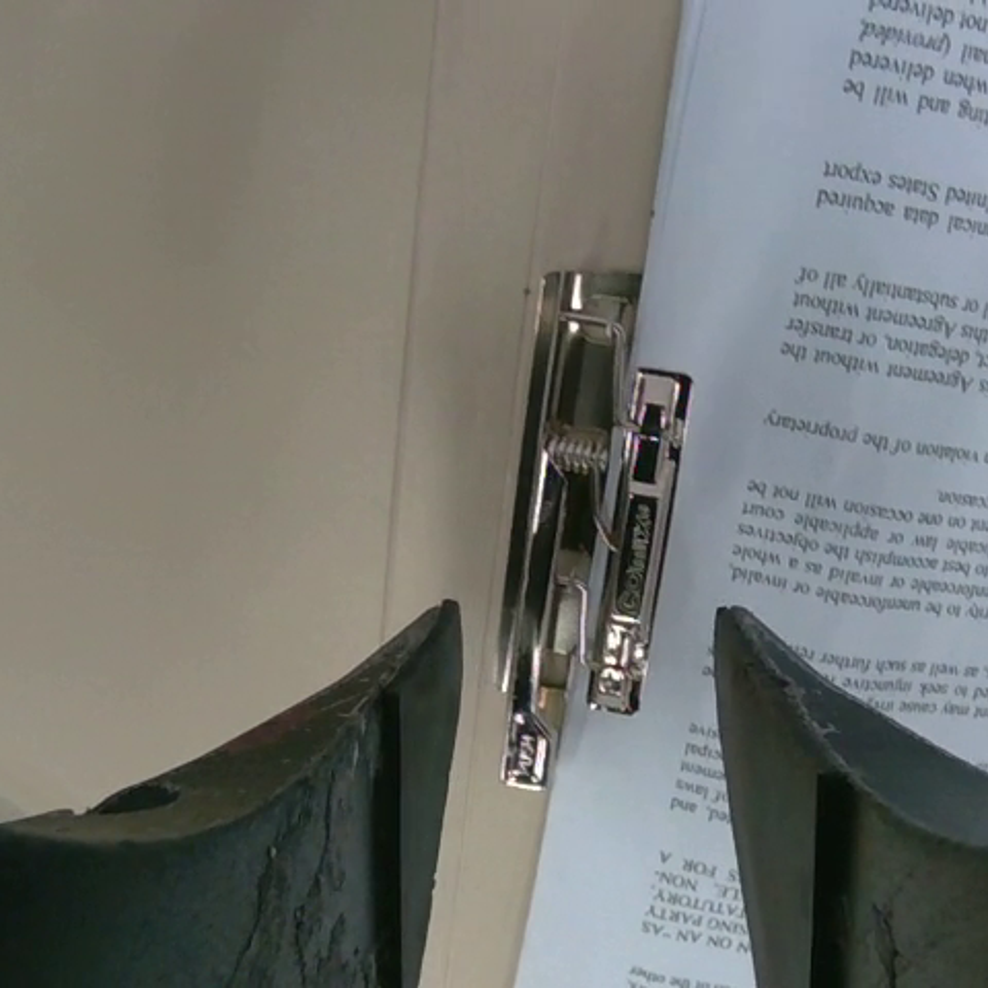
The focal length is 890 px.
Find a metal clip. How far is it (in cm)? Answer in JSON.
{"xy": [606, 410], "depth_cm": 16.4}
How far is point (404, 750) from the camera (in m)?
0.100
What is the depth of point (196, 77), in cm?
14.8
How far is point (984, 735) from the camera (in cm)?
18.7
